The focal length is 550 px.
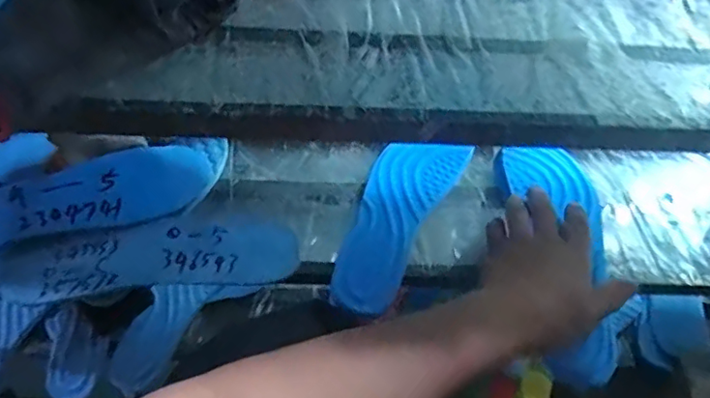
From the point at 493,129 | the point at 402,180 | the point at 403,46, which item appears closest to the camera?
the point at 493,129

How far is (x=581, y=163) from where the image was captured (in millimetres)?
589

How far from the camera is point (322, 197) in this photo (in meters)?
0.555

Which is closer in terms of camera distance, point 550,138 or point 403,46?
point 550,138

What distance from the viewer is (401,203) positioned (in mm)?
543

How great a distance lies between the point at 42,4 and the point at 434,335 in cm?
35.5

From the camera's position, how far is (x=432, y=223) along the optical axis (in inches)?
21.86

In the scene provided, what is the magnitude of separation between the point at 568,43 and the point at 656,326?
42.6 centimetres

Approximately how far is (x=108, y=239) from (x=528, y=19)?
399 millimetres

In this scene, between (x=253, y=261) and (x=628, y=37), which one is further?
(x=253, y=261)

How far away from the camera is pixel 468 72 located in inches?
15.38

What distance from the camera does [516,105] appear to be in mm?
364

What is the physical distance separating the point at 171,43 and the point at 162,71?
2.7 cm

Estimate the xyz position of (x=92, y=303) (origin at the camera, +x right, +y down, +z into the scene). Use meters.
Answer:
(-0.219, 0.087, 0.461)

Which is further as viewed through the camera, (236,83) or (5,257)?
(5,257)

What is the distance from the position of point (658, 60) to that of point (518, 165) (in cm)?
18.0

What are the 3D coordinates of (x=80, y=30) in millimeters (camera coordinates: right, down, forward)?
(-191, -118, 386)

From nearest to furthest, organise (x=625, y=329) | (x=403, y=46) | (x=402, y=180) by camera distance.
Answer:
(x=403, y=46) < (x=402, y=180) < (x=625, y=329)

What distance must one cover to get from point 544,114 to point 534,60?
2.47 inches

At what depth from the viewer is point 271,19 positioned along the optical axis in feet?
1.364

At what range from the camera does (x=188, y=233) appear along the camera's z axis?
518 millimetres

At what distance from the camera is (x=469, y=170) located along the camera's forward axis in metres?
0.583

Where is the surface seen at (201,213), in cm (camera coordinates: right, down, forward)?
(-14.8, 1.4, 53.5)
